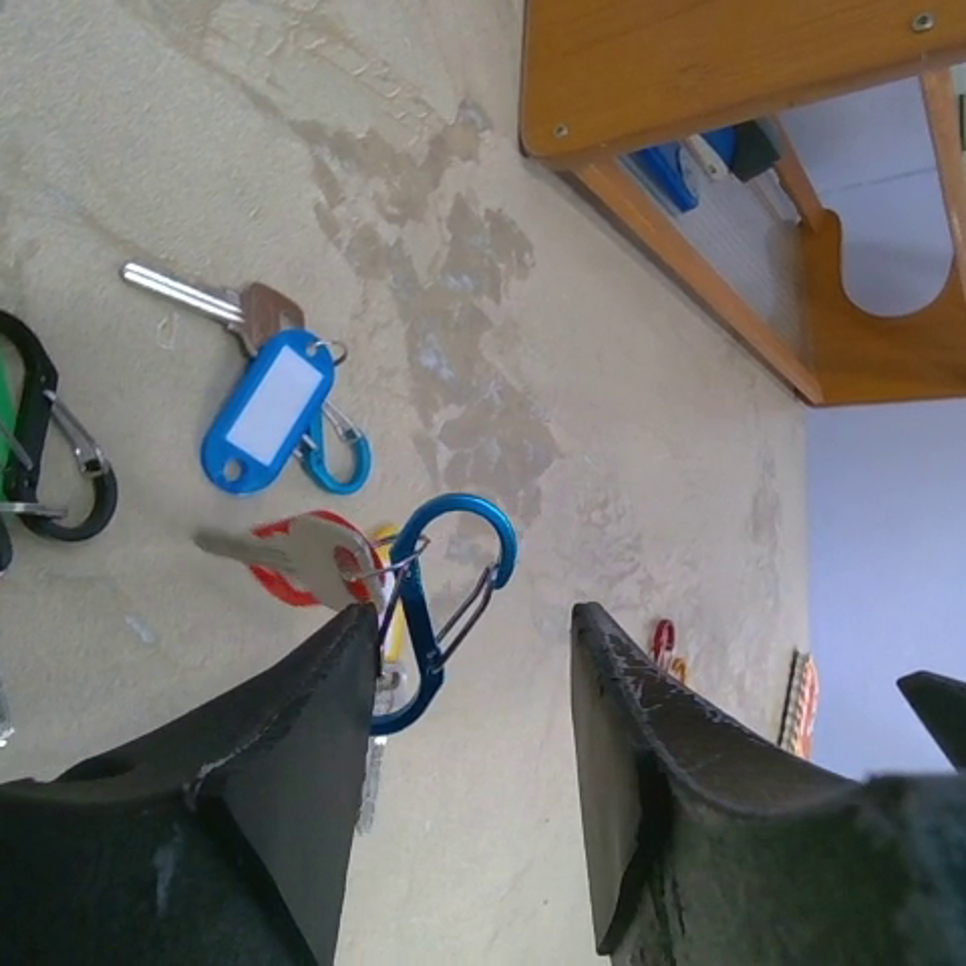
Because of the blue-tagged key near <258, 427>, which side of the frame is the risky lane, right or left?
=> left
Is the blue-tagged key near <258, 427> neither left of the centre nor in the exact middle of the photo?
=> no
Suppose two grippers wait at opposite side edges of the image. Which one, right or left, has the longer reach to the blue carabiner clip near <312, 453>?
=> right
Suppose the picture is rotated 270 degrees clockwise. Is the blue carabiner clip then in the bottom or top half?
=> bottom
